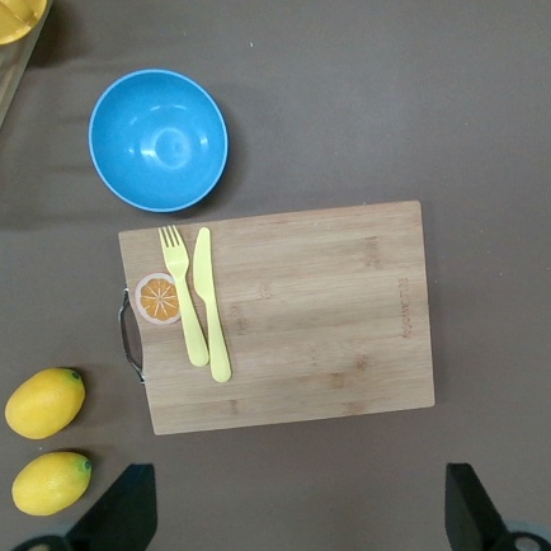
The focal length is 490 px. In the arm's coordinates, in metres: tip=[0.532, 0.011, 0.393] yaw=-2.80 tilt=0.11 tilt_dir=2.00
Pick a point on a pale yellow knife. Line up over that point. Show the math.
Pale yellow knife: at (203, 264)
Going straight down, the gripper lands at: (320, 275)
Gap right in the image ≈ -0.127 m
Gap up in the image ≈ 0.014 m
Image right, in the arm's axes = (cos(yaw), sin(yaw)) = (cos(-2.80), sin(-2.80)) = (-0.942, -0.335)
Image up, in the arm's axes = (-sin(yaw), cos(yaw)) = (0.335, -0.942)
Move = gap right × image right + gap up × image up = -0.127 × (-0.942, -0.335) + 0.014 × (0.335, -0.942) = (0.124, 0.029) m
Target = tip + move = (0.532, 0.011) + (0.124, 0.029) = (0.656, 0.040) m
Length of the move = √(0.124² + 0.029²) = 0.127 m
Lined up already (within 0.02 m)? 0.127 ≥ 0.02, so no
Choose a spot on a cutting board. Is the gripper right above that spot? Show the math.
Cutting board: at (321, 290)
Going straight down, the gripper lands at: (320, 275)
Gap right in the image ≈ 0.001 m
Gap up in the image ≈ -0.016 m
Image right, in the arm's axes = (cos(yaw), sin(yaw)) = (cos(-2.80), sin(-2.80)) = (-0.942, -0.335)
Image up, in the arm's axes = (-sin(yaw), cos(yaw)) = (0.335, -0.942)
Move = gap right × image right + gap up × image up = 0.001 × (-0.942, -0.335) + (-0.016) × (0.335, -0.942) = (-0.006, 0.015) m
Target = tip + move = (0.532, 0.011) + (-0.006, 0.015) = (0.526, 0.026) m
Length of the move = √((-0.006)² + 0.015²) = 0.016 m
Lined up (within 0.02 m)? 0.016 < 0.02, so yes
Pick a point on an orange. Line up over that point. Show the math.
Orange: at (158, 302)
Going straight down, the gripper lands at: (320, 275)
Gap right in the image ≈ -0.179 m
Gap up in the image ≈ -0.026 m
Image right, in the arm's axes = (cos(yaw), sin(yaw)) = (cos(-2.80), sin(-2.80)) = (-0.942, -0.335)
Image up, in the arm's axes = (-sin(yaw), cos(yaw)) = (0.335, -0.942)
Move = gap right × image right + gap up × image up = -0.179 × (-0.942, -0.335) + (-0.026) × (0.335, -0.942) = (0.160, 0.084) m
Target = tip + move = (0.532, 0.011) + (0.160, 0.084) = (0.692, 0.095) m
Length of the move = √(0.160² + 0.084²) = 0.181 m
Lined up already (within 0.02 m)? 0.181 ≥ 0.02, so no
